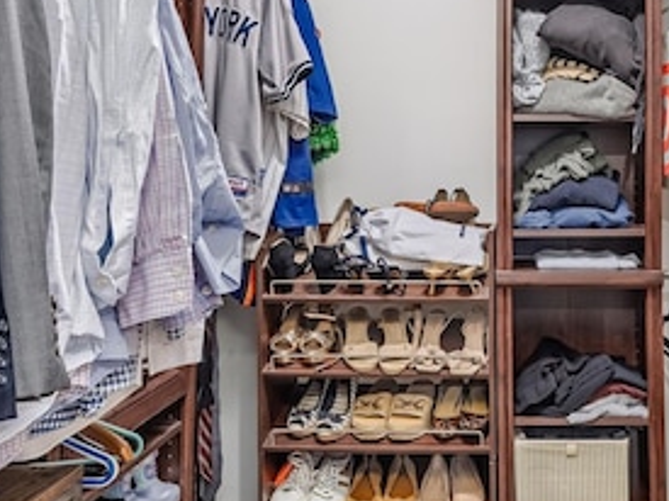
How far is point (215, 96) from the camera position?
189 cm

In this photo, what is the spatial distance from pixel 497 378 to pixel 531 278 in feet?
0.87

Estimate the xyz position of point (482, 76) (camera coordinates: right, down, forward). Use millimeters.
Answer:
(442, -519, 2055)

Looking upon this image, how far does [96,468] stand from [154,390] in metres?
0.24

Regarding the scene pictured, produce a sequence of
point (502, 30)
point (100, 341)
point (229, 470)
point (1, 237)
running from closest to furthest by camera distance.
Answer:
point (1, 237) → point (100, 341) → point (502, 30) → point (229, 470)

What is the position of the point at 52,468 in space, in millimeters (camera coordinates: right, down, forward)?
(-369, 295, 1145)

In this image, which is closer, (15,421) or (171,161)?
(15,421)

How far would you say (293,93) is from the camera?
192 cm

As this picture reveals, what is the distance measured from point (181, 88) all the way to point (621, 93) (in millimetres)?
1075

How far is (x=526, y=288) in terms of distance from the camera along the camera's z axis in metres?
1.91

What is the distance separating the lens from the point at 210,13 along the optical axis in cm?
190

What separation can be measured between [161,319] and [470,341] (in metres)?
0.95

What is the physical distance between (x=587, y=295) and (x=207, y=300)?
1.13 metres

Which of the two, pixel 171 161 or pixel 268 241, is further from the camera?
pixel 268 241

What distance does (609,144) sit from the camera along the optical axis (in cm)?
188

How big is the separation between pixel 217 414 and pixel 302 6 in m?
1.18

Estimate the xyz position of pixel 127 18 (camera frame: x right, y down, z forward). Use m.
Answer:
(-0.27, -0.32, 1.04)

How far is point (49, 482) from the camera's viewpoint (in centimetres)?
110

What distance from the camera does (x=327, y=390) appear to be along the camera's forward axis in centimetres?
202

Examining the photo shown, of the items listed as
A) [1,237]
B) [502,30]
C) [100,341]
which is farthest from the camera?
[502,30]

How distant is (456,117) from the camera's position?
2.09 m

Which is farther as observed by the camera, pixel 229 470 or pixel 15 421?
pixel 229 470

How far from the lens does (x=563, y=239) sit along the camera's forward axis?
1870 mm
